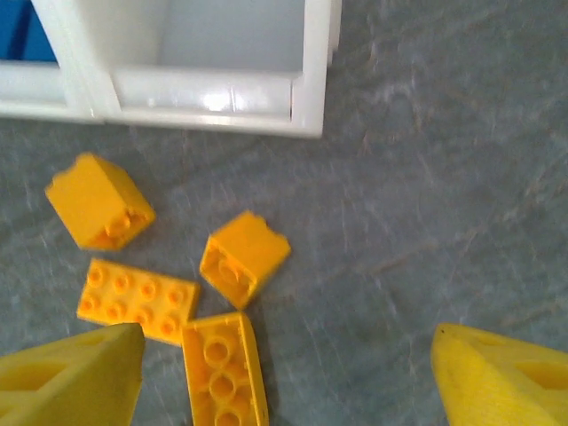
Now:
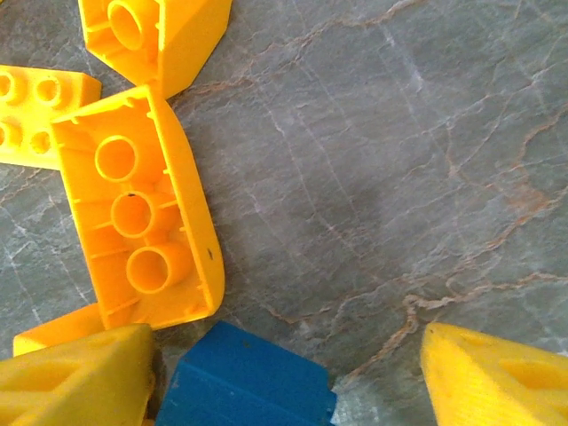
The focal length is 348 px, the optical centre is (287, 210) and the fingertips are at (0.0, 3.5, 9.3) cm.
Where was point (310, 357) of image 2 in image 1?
out of view
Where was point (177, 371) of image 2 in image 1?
out of view
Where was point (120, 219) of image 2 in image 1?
[215, 389]
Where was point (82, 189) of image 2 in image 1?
[194, 368]
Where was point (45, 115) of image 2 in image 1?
[169, 309]
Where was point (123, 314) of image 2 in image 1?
out of view
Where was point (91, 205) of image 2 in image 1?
[198, 378]
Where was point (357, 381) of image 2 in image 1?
out of view
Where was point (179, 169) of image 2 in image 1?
[252, 362]
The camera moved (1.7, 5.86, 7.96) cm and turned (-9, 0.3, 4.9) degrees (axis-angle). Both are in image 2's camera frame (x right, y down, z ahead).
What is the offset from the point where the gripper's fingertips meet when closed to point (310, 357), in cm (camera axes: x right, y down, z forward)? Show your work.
Match in image 1: out of view, so can't triangulate
Estimated depth ≈ 10.9 cm
Right of the camera = (x − centre x) × depth ÷ focal length = (310 − 287) × 10.9 ÷ 348 = 0.7 cm
Down from the camera = (y − centre y) × depth ÷ focal length = (357 − 210) × 10.9 ÷ 348 = 4.6 cm
Offset = (right, down, depth) − fingertips = (0.7, 4.6, 10.9) − (0.0, 3.5, 9.3) = (0.7, 1.1, 1.6) cm
Between the fingers? maybe
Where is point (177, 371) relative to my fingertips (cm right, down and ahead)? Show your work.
Match in image 1: out of view, so can't triangulate
Estimated depth ≈ 8.4 cm
Right of the camera = (x − centre x) × depth ÷ focal length = (177 − 287) × 8.4 ÷ 348 = -2.7 cm
Down from the camera = (y − centre y) × depth ÷ focal length = (371 − 210) × 8.4 ÷ 348 = 3.9 cm
Offset = (right, down, depth) − fingertips = (-2.7, 3.9, 8.4) − (0.0, 3.5, 9.3) = (-2.7, 0.4, -0.9) cm
Between the fingers? maybe
